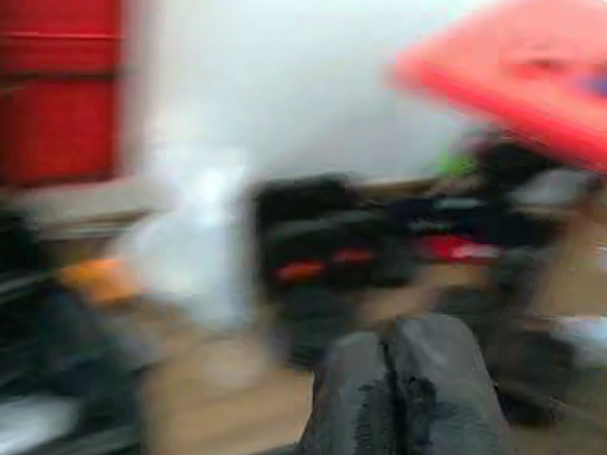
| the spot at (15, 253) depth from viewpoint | 97.1 cm |
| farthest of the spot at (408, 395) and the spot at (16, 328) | the spot at (16, 328) |
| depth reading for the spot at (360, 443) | 7.1 cm |
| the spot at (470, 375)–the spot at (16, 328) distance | 103.8 cm |
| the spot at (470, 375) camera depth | 7.9 cm |
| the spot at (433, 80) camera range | 70.6 cm |
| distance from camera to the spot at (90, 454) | 83.3 cm |
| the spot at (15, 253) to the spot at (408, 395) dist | 99.3 cm |
